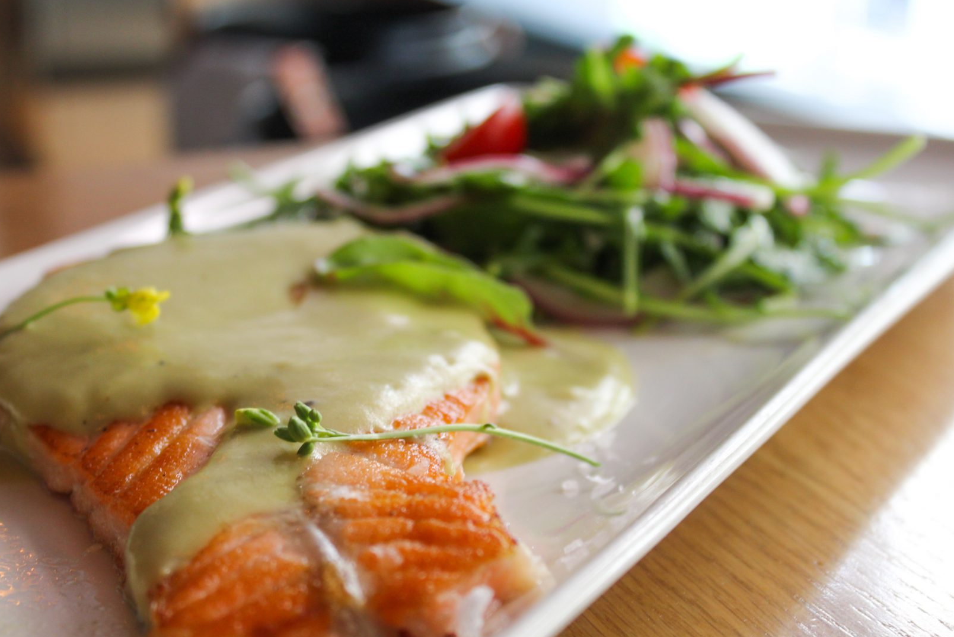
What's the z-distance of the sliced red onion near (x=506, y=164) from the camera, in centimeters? 32.5 cm
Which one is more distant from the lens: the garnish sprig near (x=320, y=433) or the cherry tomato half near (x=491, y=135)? the cherry tomato half
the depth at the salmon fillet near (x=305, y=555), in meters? 0.199 m
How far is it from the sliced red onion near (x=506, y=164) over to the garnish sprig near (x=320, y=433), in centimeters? 13.3 cm
